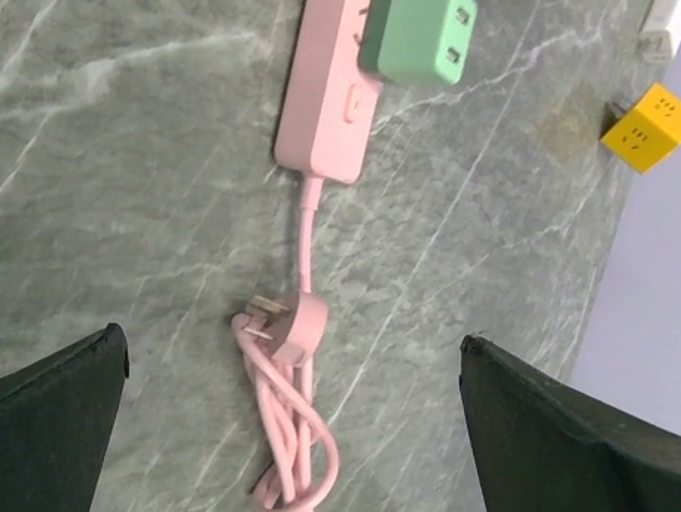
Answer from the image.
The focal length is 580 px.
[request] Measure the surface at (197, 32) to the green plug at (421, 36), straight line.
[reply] About 99mm
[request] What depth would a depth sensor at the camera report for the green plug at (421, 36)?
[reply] About 263mm
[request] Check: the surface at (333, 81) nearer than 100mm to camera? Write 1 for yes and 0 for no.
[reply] 0
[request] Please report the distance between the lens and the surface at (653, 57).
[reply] About 699mm
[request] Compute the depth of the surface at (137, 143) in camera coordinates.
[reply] About 242mm
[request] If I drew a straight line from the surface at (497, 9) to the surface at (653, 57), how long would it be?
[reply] About 370mm
